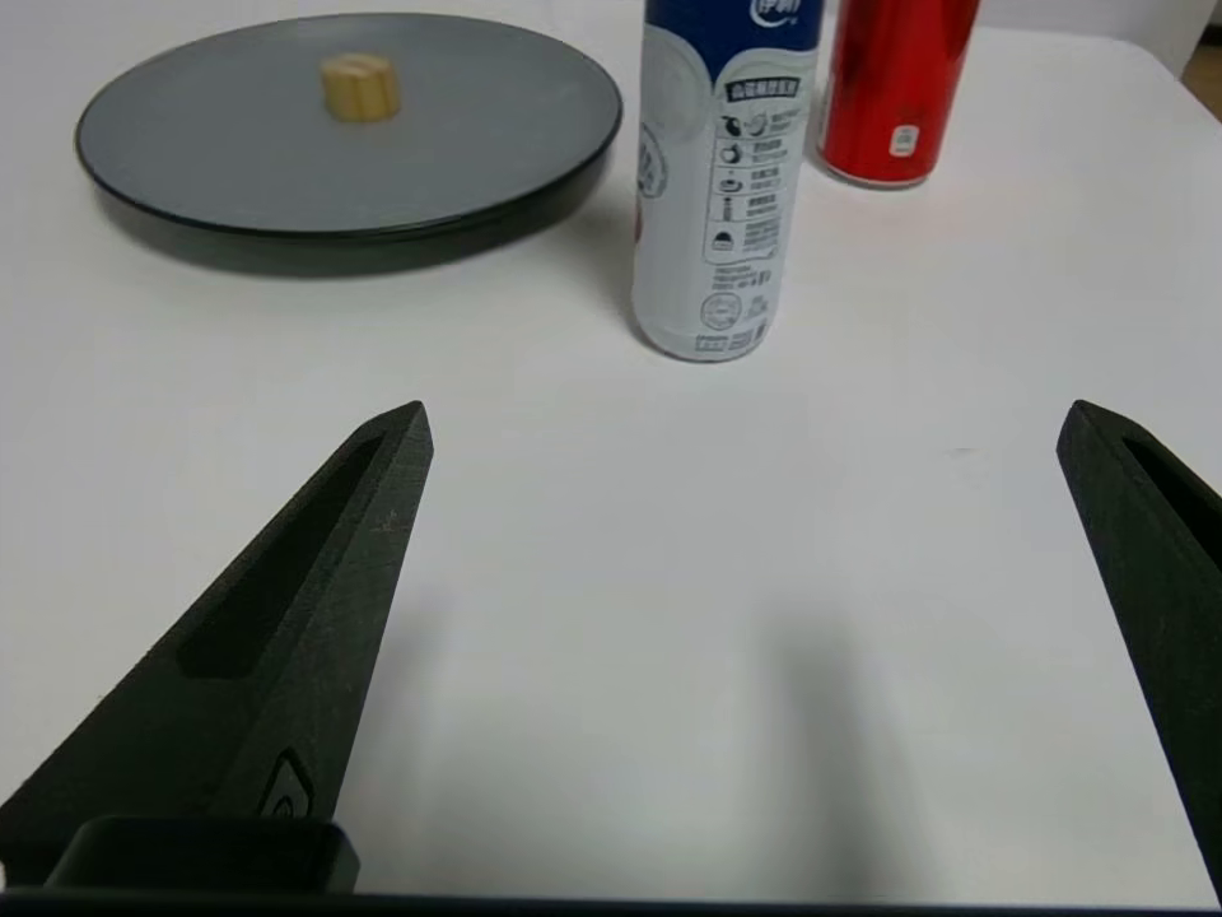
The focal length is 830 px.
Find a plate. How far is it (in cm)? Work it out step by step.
Position in the image: (232, 164)
Endpoints: (77, 127), (618, 127)
Span in the image = 618 - 77 = 541 px
Real span ~ 22.4 cm
Depth = focal length * real span / span in the image = 830 * 22.4 / 541 = 34.4 cm
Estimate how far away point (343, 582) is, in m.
0.09
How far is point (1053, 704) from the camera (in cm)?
20.0
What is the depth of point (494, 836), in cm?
16.9
